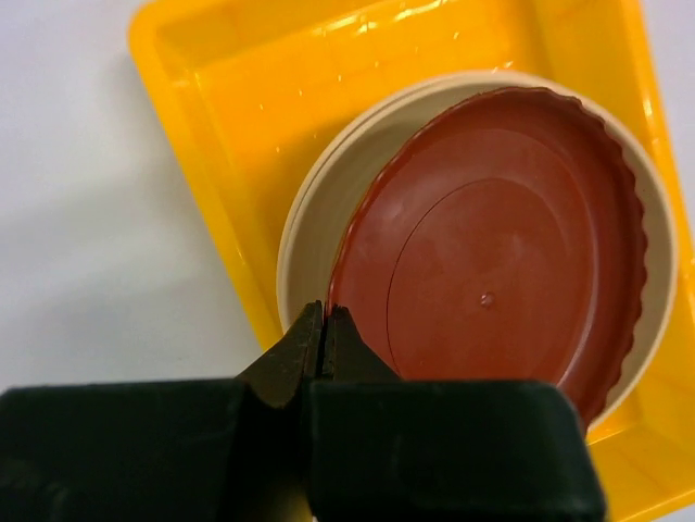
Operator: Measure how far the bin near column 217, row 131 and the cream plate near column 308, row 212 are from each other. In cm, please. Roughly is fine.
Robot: 11 centimetres
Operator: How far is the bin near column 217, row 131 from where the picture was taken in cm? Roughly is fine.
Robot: 26 centimetres
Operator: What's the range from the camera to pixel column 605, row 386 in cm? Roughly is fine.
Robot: 20 centimetres
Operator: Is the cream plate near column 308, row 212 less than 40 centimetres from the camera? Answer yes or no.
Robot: yes
